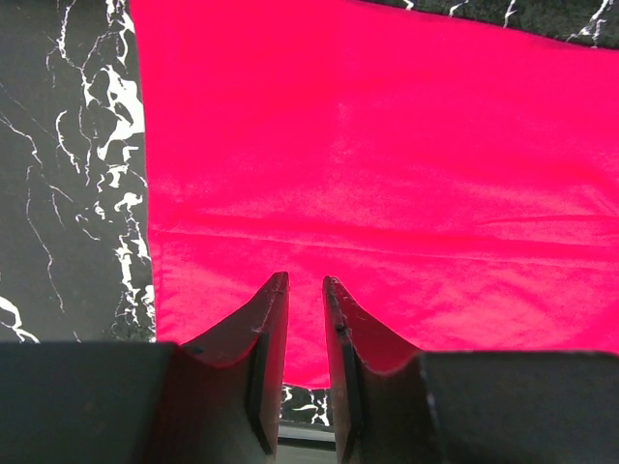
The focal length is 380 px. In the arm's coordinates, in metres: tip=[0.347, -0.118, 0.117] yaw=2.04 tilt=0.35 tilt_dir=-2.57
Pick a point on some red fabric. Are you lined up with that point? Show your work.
Red fabric: at (422, 159)
Where the gripper would land: (314, 186)
Error right in the picture ~ 0.064 m
Error up in the picture ~ 0.020 m
Picture right, in the arm's axes = (cos(yaw), sin(yaw)) = (cos(2.04), sin(2.04)) = (-0.452, 0.892)
Picture up, in the arm's axes = (-sin(yaw), cos(yaw)) = (-0.892, -0.452)
Move = error right * picture right + error up * picture up = 0.064 * (-0.452, 0.892) + 0.020 * (-0.892, -0.452) = (-0.047, 0.048) m
Goal = tip + move = (0.347, -0.118) + (-0.047, 0.048) = (0.300, -0.070) m
Length of the move = sqrt((-0.047)**2 + 0.048**2) = 0.067 m
Lined up (within 0.02 m)? 0.067 >= 0.02, so no
